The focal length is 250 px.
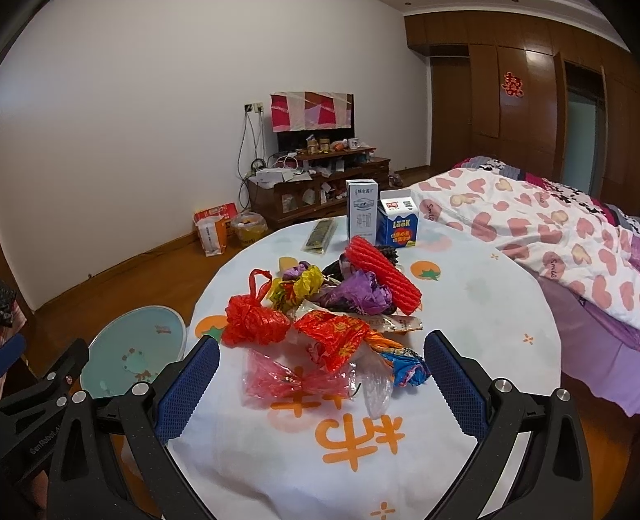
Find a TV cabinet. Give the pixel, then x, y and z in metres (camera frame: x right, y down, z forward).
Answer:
(317, 187), at (-0.017, -0.621, 2.117)

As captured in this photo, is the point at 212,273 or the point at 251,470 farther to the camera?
the point at 212,273

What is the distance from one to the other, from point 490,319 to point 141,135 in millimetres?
2195

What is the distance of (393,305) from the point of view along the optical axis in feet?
0.934

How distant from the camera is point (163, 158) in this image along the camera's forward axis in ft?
5.212

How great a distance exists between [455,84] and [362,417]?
4437 millimetres

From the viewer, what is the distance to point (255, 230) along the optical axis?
1762 millimetres

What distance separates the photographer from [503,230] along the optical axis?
2.450 ft

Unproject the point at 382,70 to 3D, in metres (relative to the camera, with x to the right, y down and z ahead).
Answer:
(0.838, -2.513, 2.583)

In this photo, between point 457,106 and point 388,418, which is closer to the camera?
point 388,418

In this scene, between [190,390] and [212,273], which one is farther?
[212,273]

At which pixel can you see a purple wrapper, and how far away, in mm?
[363, 294], 267 mm

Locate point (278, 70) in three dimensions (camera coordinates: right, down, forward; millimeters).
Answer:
(-382, -1765, 1834)

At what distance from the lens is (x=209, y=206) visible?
2.007 metres

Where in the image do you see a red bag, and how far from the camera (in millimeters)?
(252, 318), 281 millimeters

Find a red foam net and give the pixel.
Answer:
(384, 277)

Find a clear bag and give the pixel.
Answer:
(375, 388)

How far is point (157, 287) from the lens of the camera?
1.456 metres

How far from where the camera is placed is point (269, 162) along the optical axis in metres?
2.203

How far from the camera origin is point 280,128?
1.946 metres

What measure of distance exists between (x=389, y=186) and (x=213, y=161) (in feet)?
6.580

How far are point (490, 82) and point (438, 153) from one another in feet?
5.631

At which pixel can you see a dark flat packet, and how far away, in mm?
[320, 237], 515 mm
